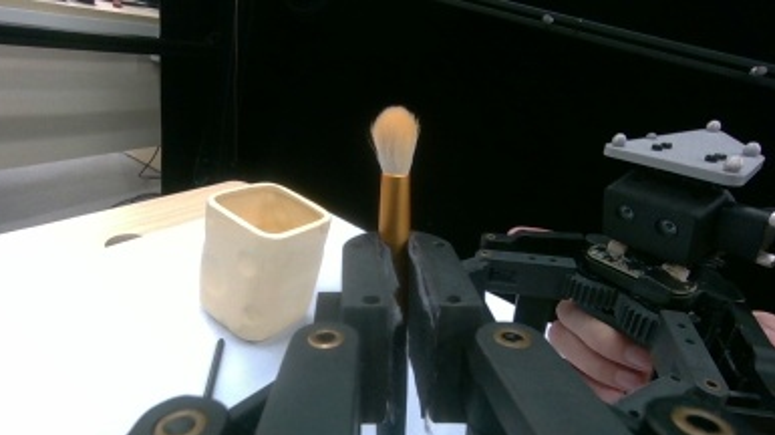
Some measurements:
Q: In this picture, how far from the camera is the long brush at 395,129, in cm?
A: It's 9.1 centimeters away.
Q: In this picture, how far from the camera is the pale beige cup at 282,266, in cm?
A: It's 33.7 centimeters away.
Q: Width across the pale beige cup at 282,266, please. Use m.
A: Just about 0.096 meters.
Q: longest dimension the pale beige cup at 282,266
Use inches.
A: Maybe 5.4 inches.
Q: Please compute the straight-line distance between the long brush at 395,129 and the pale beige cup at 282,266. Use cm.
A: Somewhere around 25.7 centimeters.
